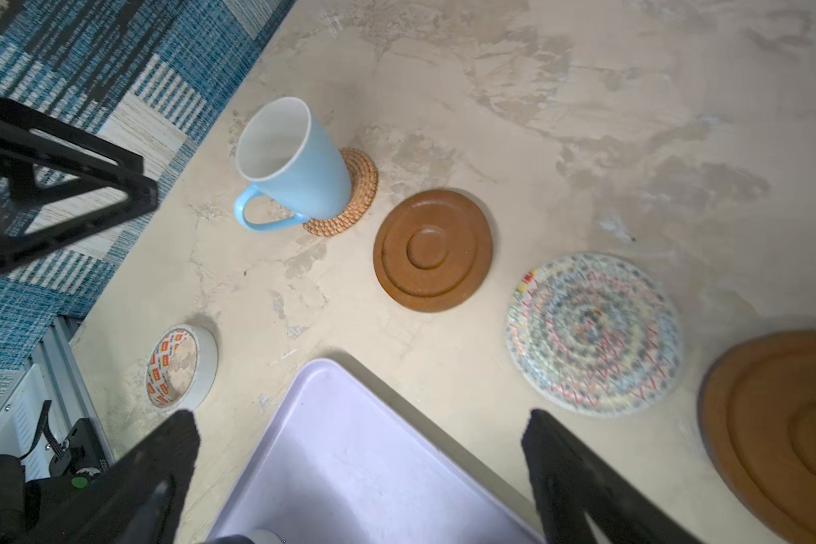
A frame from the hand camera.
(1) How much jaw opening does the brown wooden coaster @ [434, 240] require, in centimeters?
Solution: 11
